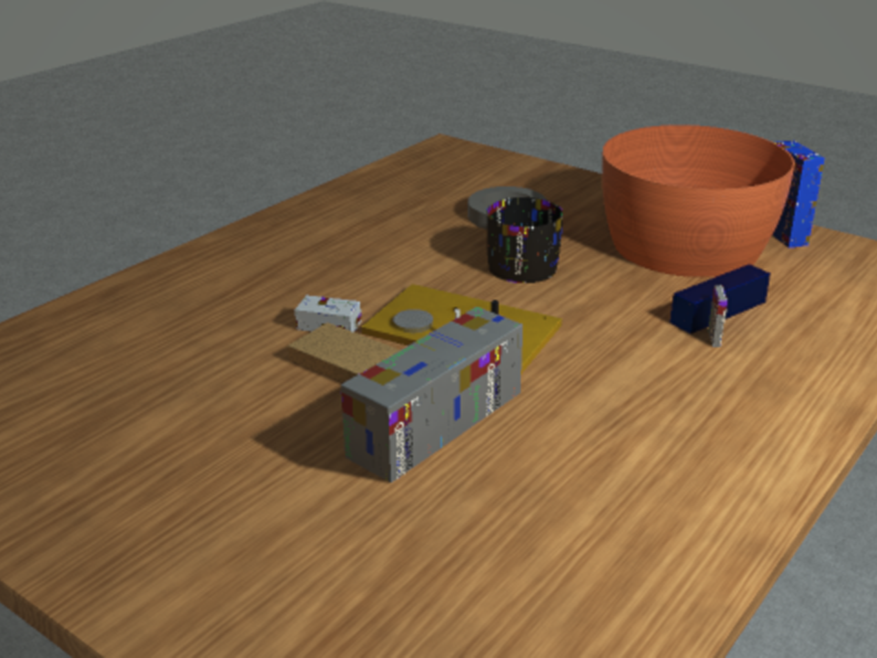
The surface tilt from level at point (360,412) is 90 deg.
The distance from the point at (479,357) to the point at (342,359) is 18.1 cm.
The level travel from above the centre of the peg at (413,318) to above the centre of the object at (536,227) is 21.7 cm.
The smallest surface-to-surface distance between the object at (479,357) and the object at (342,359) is 5.1 cm.
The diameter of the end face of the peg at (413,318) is 4.6 cm.
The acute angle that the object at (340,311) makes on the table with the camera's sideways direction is 14 deg.
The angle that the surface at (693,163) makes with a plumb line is 8 deg.
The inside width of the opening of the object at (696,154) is 24.0 cm.
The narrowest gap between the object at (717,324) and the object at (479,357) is 24.4 cm.
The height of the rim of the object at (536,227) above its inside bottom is 7.7 cm.
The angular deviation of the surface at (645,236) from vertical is 13 deg.
